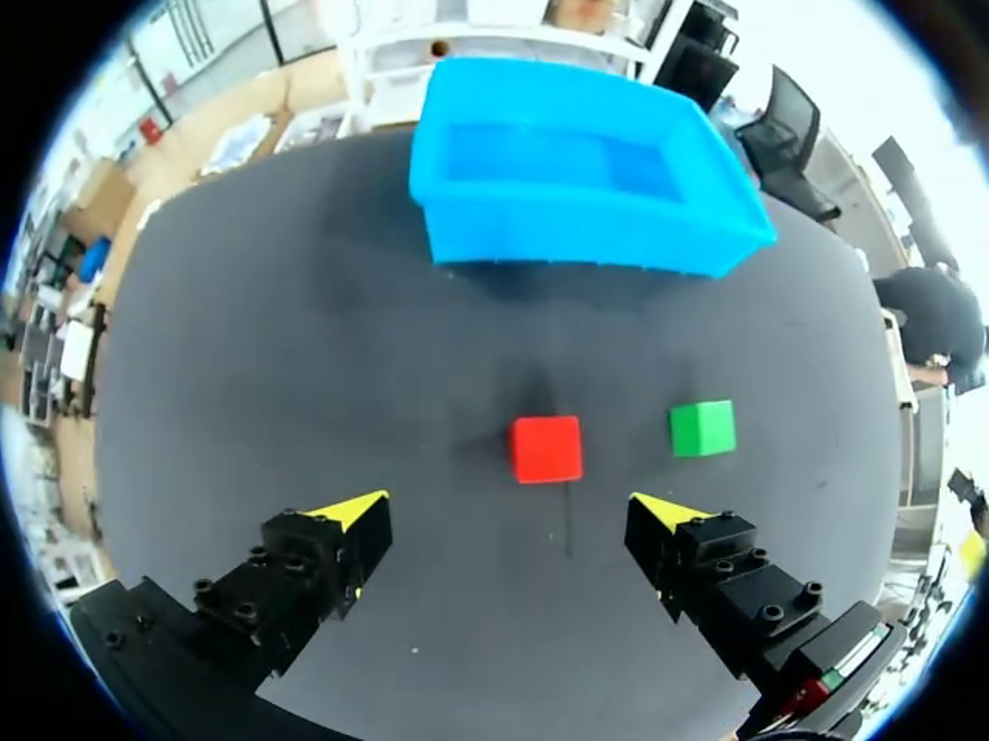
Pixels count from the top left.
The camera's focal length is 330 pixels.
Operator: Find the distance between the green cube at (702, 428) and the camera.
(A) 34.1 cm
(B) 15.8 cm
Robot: B
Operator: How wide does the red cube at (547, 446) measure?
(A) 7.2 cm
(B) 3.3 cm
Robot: B
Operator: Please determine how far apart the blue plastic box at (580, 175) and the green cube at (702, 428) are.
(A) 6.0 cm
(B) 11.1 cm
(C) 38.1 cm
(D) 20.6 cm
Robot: D
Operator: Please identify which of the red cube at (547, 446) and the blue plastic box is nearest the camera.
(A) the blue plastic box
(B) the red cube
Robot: B
